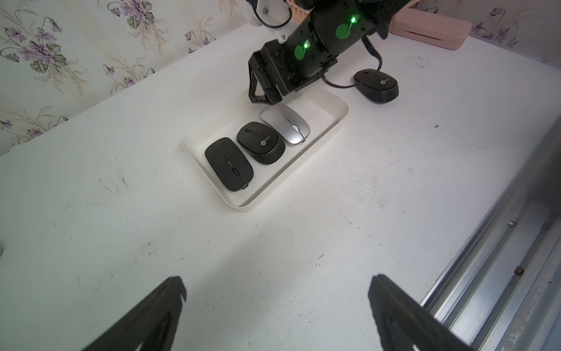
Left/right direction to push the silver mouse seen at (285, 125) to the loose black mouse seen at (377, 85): right.
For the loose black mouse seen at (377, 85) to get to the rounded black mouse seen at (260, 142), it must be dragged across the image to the left.
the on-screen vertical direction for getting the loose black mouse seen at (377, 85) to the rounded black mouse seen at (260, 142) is down
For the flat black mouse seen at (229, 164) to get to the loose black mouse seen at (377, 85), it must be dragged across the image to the right.
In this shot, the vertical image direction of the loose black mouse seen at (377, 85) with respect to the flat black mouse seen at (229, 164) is up.
